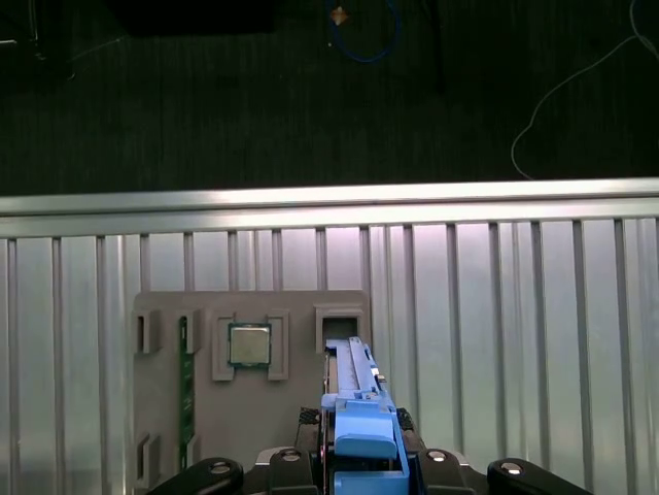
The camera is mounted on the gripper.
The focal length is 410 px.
the depth at the holder block at pixel [166, 414]?
Answer:
35.2 cm.
Is point [243, 226] out past 70 cm from the camera? Write 1 for yes and 0 for no.
Answer:
0
Kindly provide the distance between the holder block at pixel [166, 414] and the chip at pixel [248, 345].
Answer:
9.6 cm.
